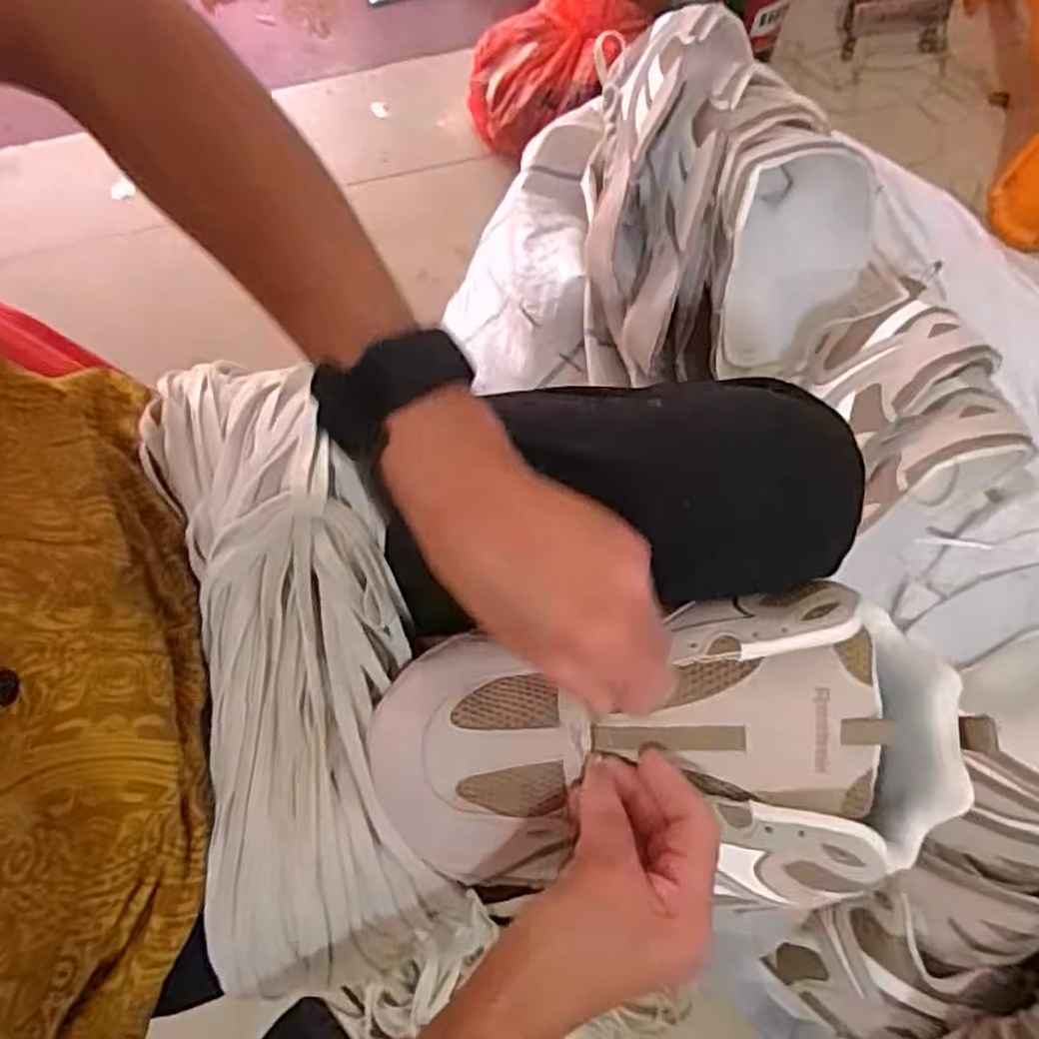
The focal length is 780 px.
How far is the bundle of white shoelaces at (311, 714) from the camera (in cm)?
36.4
